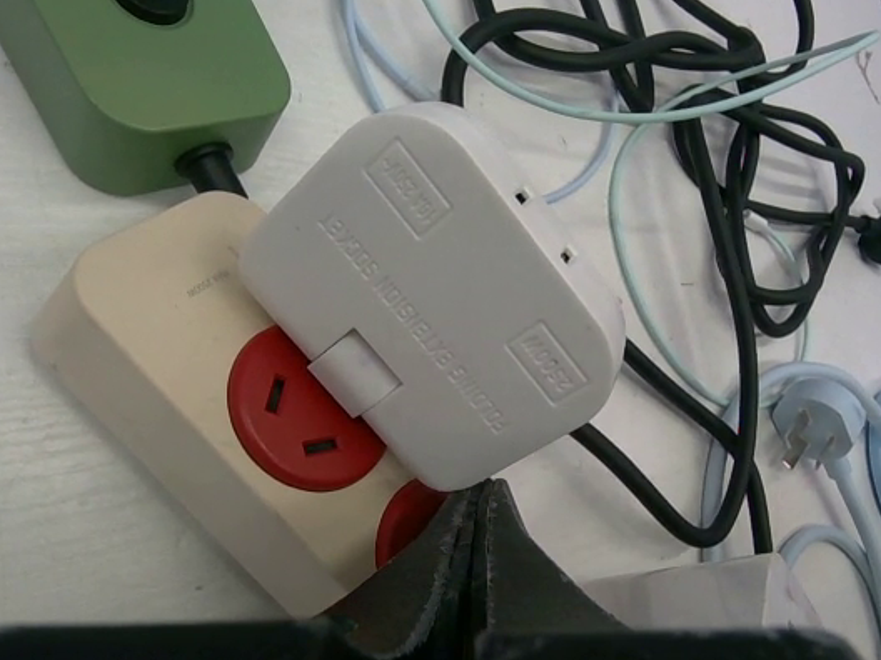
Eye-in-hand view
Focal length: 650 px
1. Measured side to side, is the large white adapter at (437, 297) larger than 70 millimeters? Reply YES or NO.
NO
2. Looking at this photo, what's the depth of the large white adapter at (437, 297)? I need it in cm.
11.2 centimeters
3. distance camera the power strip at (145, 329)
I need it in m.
0.117 meters
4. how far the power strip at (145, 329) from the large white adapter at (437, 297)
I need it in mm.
54 millimeters
